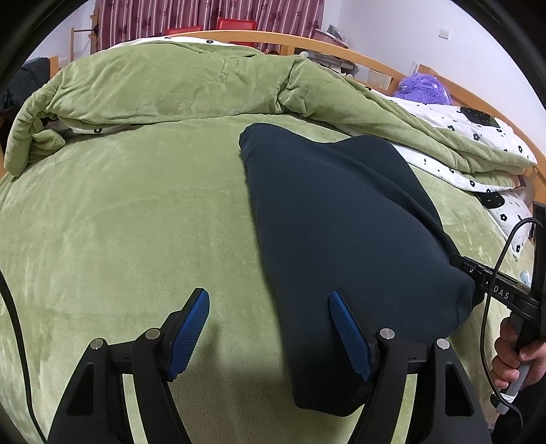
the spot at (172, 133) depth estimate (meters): 0.36
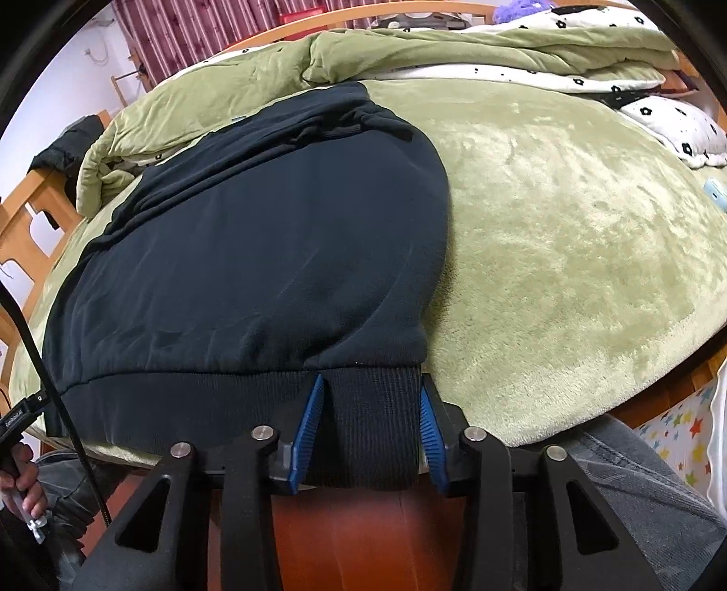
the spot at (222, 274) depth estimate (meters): 0.17
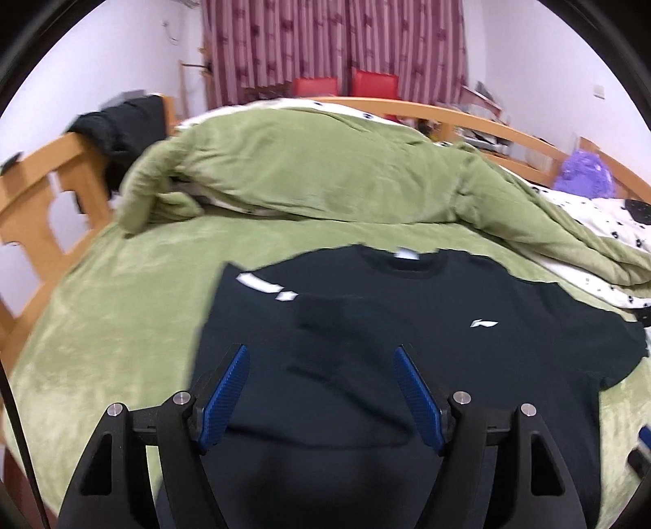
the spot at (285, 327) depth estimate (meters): 0.31
